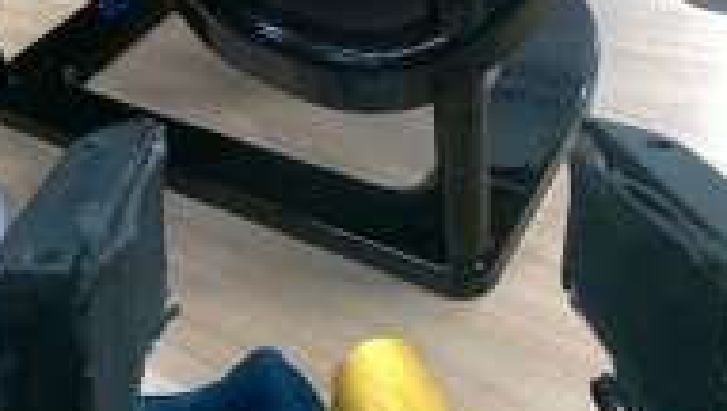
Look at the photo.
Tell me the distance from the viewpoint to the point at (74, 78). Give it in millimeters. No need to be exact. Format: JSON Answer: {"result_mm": 395}
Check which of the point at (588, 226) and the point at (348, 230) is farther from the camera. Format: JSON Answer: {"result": "point at (348, 230)"}
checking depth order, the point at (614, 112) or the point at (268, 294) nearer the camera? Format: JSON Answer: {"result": "point at (268, 294)"}
